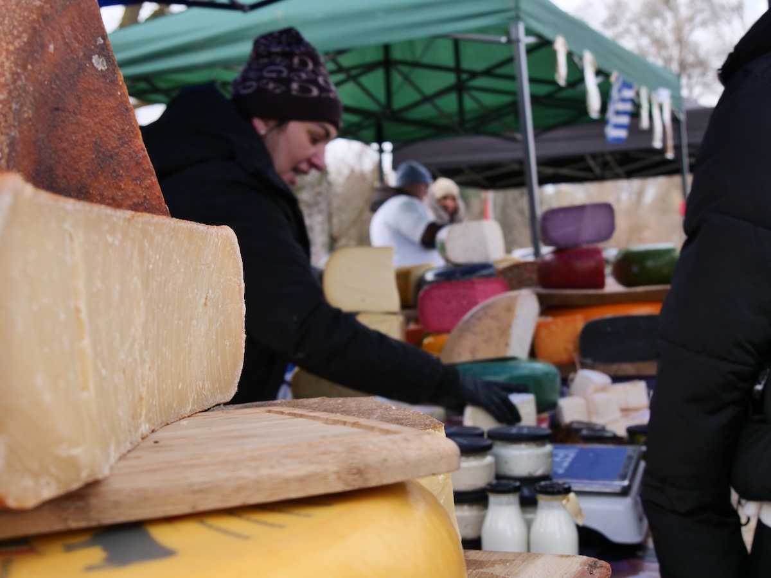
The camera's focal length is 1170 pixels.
What's your best estimate of how long the green waxed cheese at <520, 374> is (metres)? Digits only.
0.24

Between the pale yellow cheese block at <495, 329> and the black glove at <485, 397>, how far is it (metres)? Digits only.
0.46

How far does the digital scale at <605, 487> sit from the green waxed cheese at <520, 374> (metres)? Digits only.
0.59

The red waxed cheese at <454, 300> or the black glove at <485, 397>, which one's closer?
black glove

